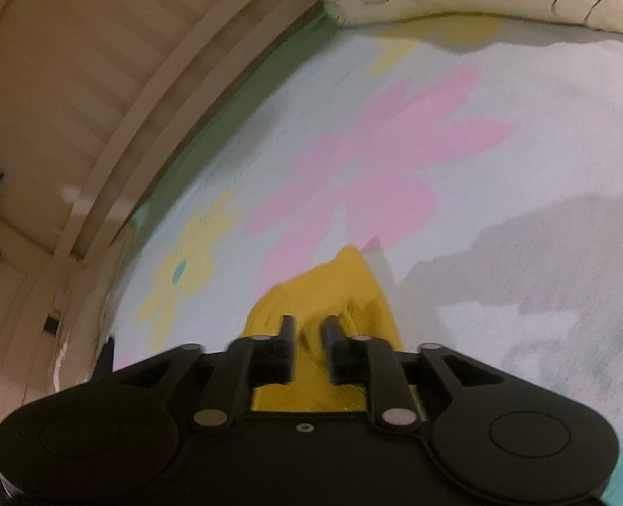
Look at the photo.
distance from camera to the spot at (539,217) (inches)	6
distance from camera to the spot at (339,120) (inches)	14
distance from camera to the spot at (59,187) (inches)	36
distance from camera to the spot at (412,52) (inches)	13
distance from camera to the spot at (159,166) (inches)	37
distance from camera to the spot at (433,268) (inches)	7
